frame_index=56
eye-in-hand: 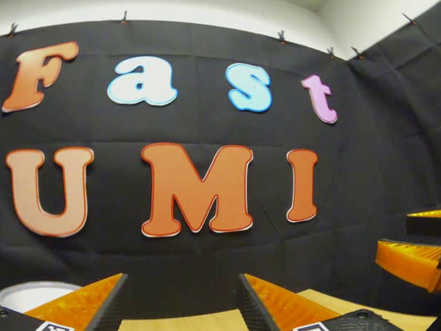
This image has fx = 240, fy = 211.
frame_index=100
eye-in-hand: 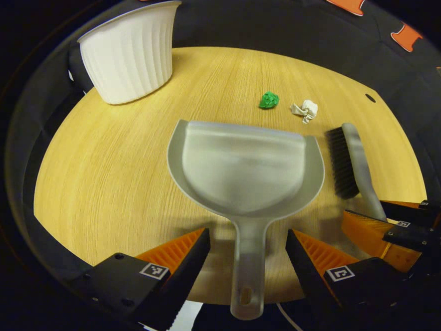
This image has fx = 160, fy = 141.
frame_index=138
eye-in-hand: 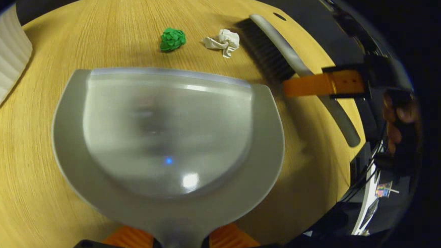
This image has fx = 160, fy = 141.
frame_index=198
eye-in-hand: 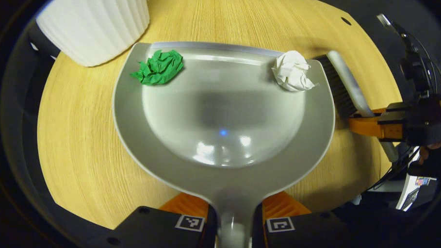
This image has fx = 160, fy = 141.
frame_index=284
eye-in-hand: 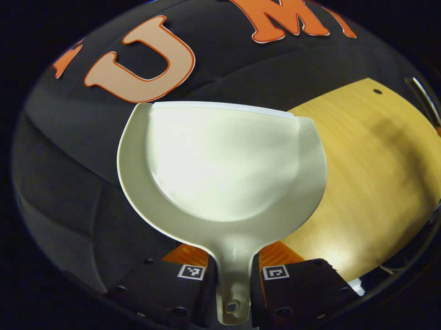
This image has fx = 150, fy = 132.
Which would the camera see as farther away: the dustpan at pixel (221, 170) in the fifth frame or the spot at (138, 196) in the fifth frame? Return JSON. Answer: {"estimate": "dustpan at pixel (221, 170) in the fifth frame"}
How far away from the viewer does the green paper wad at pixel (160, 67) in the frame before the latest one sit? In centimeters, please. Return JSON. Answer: {"estimate_cm": 13.3}
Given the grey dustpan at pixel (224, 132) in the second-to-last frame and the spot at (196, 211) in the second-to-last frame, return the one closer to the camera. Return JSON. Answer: {"estimate": "spot at (196, 211) in the second-to-last frame"}
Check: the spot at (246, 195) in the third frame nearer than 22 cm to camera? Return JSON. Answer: {"estimate": true}
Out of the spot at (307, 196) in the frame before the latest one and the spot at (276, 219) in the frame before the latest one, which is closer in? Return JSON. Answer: {"estimate": "spot at (276, 219) in the frame before the latest one"}
